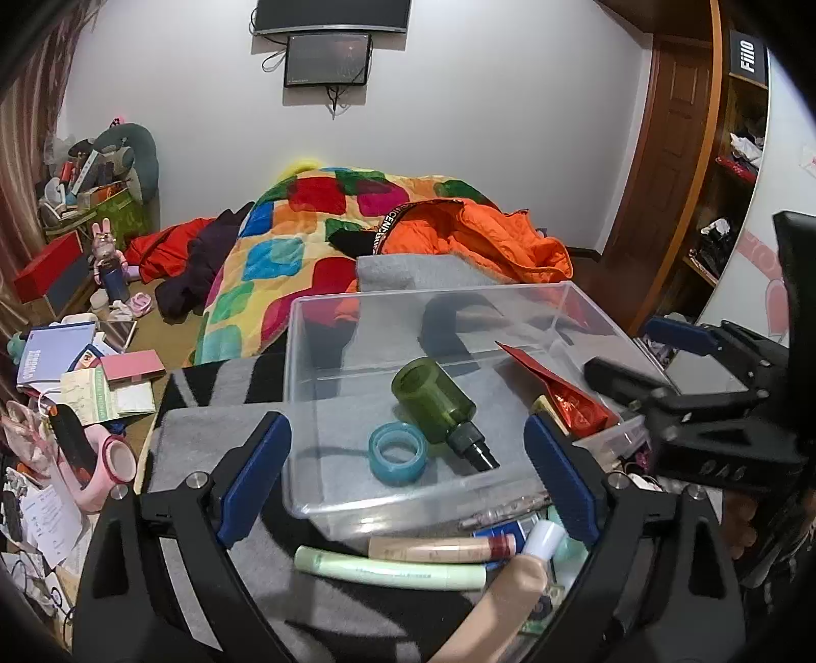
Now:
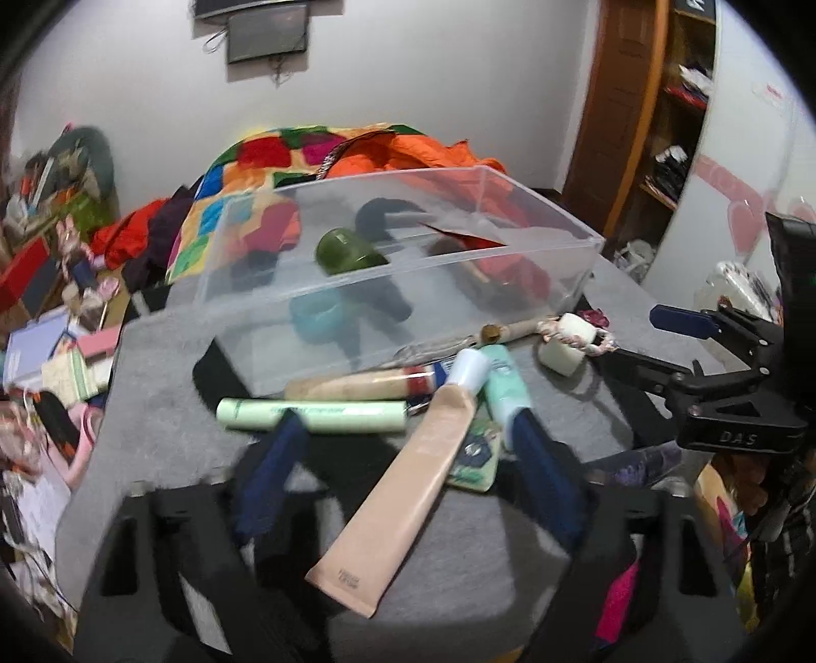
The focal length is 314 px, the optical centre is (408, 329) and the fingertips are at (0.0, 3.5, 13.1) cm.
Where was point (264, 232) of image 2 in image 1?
[335, 333]
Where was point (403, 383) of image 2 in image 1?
[486, 552]
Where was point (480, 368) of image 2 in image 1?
[556, 539]
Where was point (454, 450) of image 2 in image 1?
[526, 616]
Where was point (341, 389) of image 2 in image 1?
[427, 555]
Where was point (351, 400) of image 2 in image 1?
[436, 563]
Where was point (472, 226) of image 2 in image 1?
[548, 348]
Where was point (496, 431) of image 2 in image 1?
[557, 589]
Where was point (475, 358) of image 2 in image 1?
[552, 529]
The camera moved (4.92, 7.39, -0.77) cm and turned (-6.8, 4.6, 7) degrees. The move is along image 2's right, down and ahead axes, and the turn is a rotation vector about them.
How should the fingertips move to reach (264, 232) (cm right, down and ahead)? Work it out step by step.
Match in image 1: (335, 333)
Lens distortion: too large to triangulate
Depth by eye ≈ 25.6 cm
Right of the camera ≈ -13.1 cm
Down from the camera ≈ -8.9 cm
From the fingertips = (right, down, depth) - fingertips = (-13.1, -8.9, 25.6) - (0.0, 3.5, 13.1) = (-13.1, -12.4, 12.5) cm
Between the fingers? no
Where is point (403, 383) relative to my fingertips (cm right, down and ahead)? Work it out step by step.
Match in image 1: (486, 552)
Lens distortion: too large to triangulate
Depth by eye ≈ 16.3 cm
Right of the camera = (x - centre x) · depth / focal length = (403 - 408) · 16.3 / 314 = -0.3 cm
Down from the camera = (y - centre y) · depth / focal length = (383 - 329) · 16.3 / 314 = 2.8 cm
From the fingertips = (right, down, depth) - fingertips = (-0.3, 2.8, 16.3) - (0.0, 3.5, 13.1) = (-0.3, -0.7, 3.2) cm
Between the fingers? no
